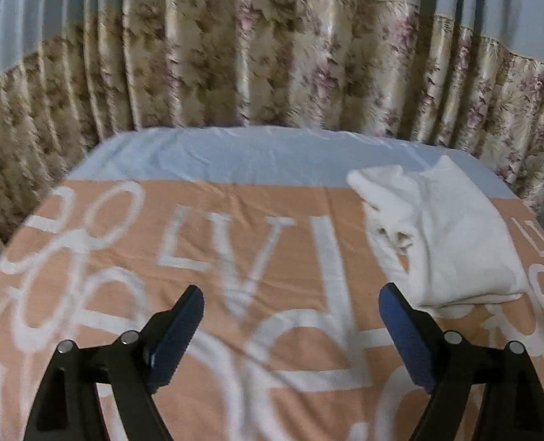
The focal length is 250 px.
Q1. How much farther into the scene does the spot at pixel (261, 194) lie than the spot at pixel (277, 281)?
A) 11.5 cm
B) 4.2 cm
C) 7.0 cm
D) 18.9 cm
A1. A

Q2. how much deeper in the frame is the spot at pixel (339, 251) than the spot at pixel (322, 354)
A) 9.3 cm
B) 17.7 cm
A2. A

Q3. depth of the garment at (453, 234)
A) 17.6 cm
B) 34.7 cm
C) 24.7 cm
A3. C

